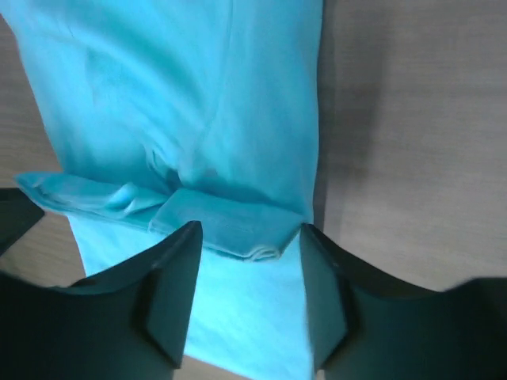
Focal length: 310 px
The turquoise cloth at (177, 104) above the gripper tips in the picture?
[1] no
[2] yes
[2] yes
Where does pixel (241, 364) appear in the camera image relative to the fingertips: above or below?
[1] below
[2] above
[1] below
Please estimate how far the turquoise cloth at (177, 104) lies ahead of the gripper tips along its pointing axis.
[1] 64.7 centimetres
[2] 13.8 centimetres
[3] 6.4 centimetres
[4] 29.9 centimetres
[3] 6.4 centimetres
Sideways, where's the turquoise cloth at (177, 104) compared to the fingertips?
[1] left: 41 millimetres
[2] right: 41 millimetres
[1] left: 41 millimetres
